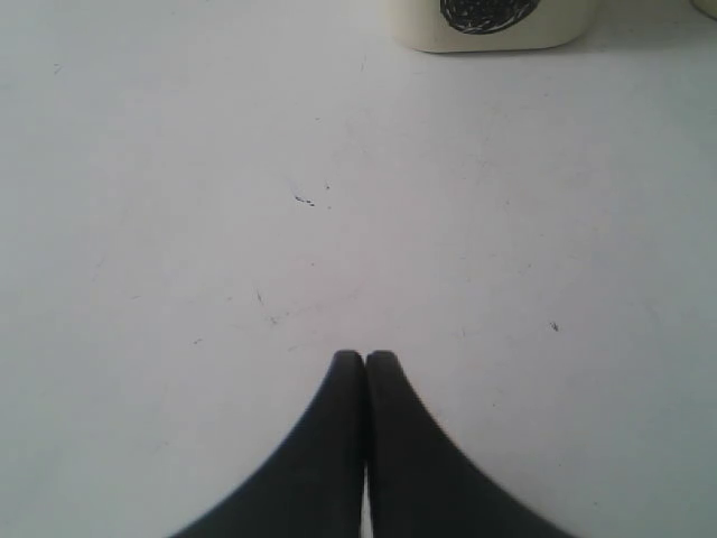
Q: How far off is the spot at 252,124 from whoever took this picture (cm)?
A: 36.8 cm
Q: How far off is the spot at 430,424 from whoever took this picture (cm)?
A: 8.7 cm
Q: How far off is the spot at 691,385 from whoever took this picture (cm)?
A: 22.4 cm
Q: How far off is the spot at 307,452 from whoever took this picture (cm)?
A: 7.8 cm
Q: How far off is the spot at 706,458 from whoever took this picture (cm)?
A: 20.4 cm
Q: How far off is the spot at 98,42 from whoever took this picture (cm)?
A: 46.5 cm
